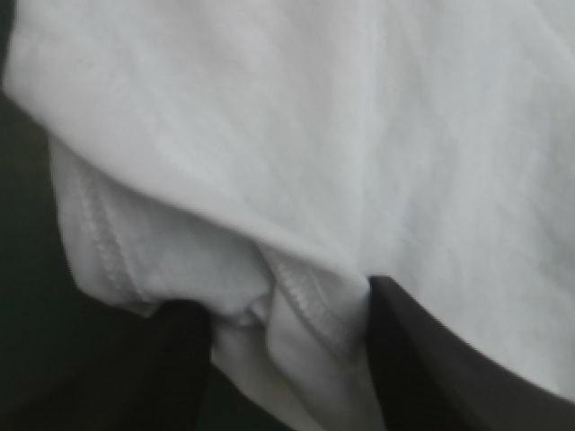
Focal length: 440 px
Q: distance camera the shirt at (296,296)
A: approximately 10.8 cm
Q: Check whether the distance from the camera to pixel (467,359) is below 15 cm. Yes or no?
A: yes
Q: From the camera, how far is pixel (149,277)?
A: approximately 10.4 cm
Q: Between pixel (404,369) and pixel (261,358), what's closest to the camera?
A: pixel (404,369)
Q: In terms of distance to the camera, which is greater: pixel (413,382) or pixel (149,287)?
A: pixel (149,287)
